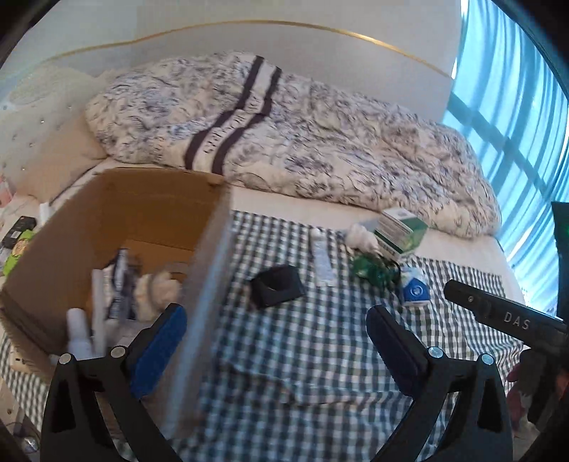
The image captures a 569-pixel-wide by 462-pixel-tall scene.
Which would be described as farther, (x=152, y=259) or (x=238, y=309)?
(x=152, y=259)

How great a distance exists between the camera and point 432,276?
36.3 cm

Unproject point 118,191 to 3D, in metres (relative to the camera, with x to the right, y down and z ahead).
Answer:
(-0.244, -0.081, 0.269)

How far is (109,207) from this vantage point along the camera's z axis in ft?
0.899

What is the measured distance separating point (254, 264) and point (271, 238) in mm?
66

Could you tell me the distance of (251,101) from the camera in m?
0.641

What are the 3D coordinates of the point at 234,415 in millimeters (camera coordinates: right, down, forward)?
(-47, 193, 186)

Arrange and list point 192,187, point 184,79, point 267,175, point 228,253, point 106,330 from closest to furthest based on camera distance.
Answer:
point 106,330, point 192,187, point 228,253, point 267,175, point 184,79

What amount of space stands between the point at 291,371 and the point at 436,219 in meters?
0.504

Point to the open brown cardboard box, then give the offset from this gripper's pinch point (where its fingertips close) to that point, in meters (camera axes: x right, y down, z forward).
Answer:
(142, 213), offset (-0.209, -0.082, 0.166)

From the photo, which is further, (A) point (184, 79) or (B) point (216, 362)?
(A) point (184, 79)

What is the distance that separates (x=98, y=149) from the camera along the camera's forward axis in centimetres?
54.3

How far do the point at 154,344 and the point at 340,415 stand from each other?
0.239 m

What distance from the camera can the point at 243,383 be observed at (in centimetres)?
21.6

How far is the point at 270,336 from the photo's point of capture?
0.862 feet

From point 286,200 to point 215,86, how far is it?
1.734ft

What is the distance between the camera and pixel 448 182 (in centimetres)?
49.7

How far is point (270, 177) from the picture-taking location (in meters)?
0.485
